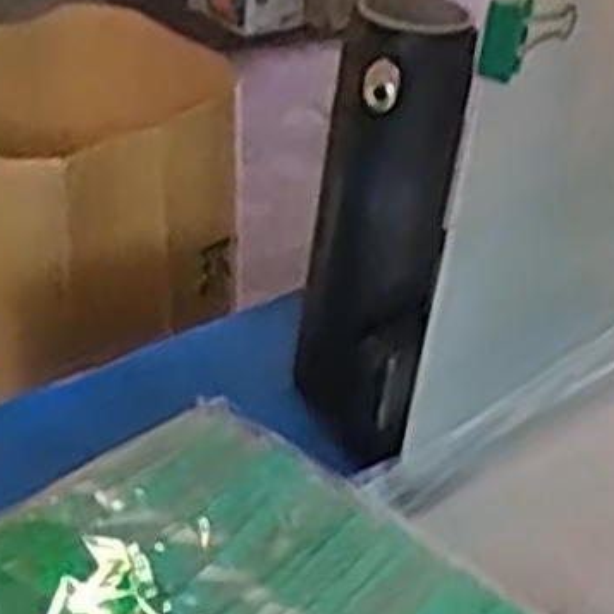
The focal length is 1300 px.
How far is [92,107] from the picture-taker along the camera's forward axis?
1.19m

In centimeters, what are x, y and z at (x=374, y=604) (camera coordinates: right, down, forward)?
(2.6, 11.4, 50.0)

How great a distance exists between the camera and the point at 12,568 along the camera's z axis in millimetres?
507

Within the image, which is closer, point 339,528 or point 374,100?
point 339,528

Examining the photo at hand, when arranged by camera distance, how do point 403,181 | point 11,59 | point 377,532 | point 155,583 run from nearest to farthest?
1. point 155,583
2. point 377,532
3. point 403,181
4. point 11,59

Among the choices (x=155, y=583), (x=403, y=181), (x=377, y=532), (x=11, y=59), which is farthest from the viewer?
(x=11, y=59)

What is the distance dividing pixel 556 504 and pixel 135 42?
2.196ft

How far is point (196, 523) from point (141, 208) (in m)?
0.59

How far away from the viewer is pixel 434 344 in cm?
62.3

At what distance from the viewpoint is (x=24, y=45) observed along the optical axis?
43.81 inches

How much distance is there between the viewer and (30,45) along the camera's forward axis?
3.652ft

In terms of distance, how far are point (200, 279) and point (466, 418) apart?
558 mm

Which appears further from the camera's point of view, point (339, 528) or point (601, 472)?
point (601, 472)

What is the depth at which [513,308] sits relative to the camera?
26.42 inches

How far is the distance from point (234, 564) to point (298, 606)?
0.097 ft

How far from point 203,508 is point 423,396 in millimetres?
148

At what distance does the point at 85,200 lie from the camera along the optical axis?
3.394 feet

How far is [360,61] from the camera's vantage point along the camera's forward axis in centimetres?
58.8

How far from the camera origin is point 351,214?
632 millimetres

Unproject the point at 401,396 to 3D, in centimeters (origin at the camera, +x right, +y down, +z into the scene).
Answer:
(4.5, 4.3, 62.5)

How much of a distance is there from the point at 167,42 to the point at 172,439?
65.4 cm

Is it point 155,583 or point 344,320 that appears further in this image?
point 344,320

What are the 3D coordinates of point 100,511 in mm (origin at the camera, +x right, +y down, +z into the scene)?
(-83, 83, 519)
